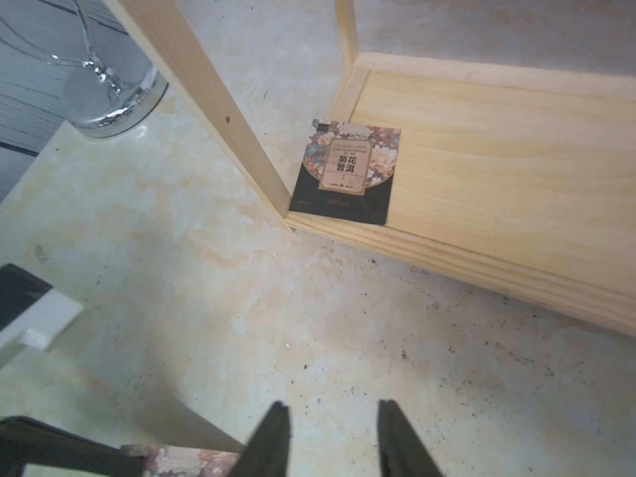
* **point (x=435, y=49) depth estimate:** 28 cm
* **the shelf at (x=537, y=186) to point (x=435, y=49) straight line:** 18 cm
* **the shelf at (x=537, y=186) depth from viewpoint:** 19 cm
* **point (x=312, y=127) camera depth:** 25 cm
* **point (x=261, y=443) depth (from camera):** 7 cm
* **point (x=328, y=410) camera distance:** 19 cm
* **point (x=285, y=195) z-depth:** 22 cm
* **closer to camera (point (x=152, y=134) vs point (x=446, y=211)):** point (x=446, y=211)
